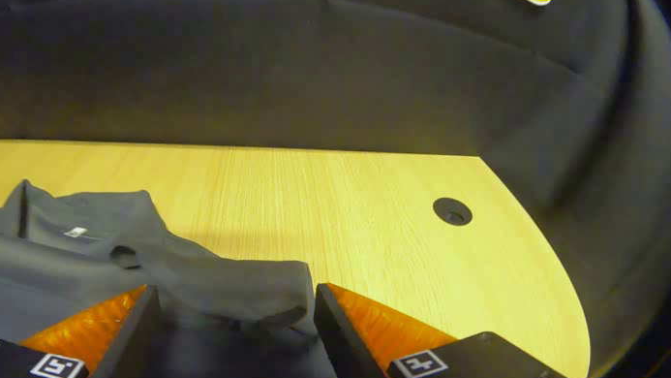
<question>Estimate the camera's range to the grey garment at pixel [74, 268]. (Unit: m) Leave out the unit.</question>
<answer>0.174</answer>
<question>Estimate the camera's range to the point at [269, 367]. (Unit: m) Leave out the unit.</question>
<answer>0.177</answer>
<question>Estimate the camera's range to the point at [9, 51]. (Unit: m) Leave out the unit.</question>
<answer>0.172</answer>
<question>Estimate the camera's range to the point at [299, 201]. (Unit: m) Leave out the unit.</question>
<answer>0.347</answer>
<question>Estimate the camera's range to the point at [231, 219]. (Unit: m) Leave out the unit.</question>
<answer>0.303</answer>
<question>Estimate the camera's range to the point at [161, 43]. (Unit: m) Leave out the unit.</question>
<answer>0.244</answer>
<question>Range to the point at [33, 225]? (Unit: m) Leave out the unit.</question>
<answer>0.206</answer>
